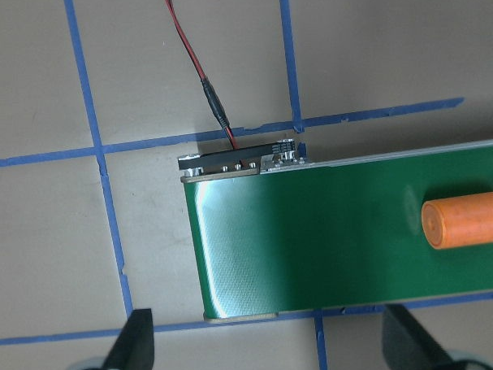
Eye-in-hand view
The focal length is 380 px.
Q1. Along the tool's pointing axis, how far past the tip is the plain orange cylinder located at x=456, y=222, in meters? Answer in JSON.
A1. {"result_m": 0.190}

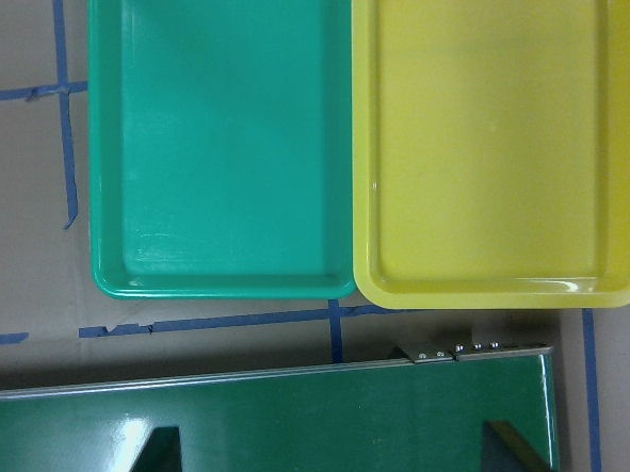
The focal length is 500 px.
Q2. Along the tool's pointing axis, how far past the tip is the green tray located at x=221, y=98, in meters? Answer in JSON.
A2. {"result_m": 0.330}

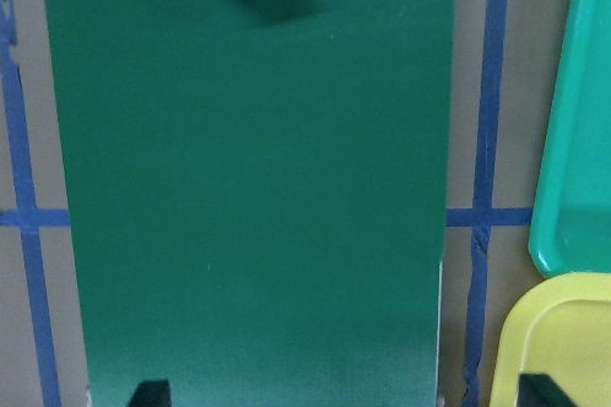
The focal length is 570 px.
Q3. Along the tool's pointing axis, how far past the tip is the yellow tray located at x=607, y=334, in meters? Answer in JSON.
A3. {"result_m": 0.147}

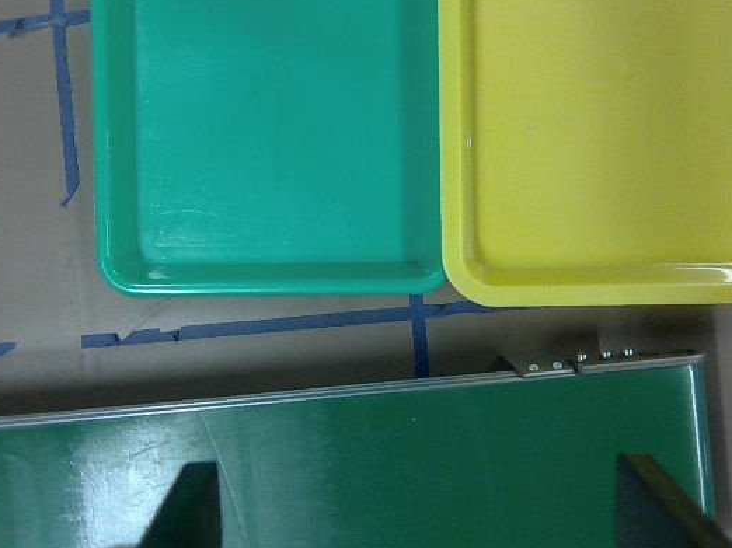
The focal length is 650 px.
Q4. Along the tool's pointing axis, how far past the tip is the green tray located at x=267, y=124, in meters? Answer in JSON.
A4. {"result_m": 0.323}

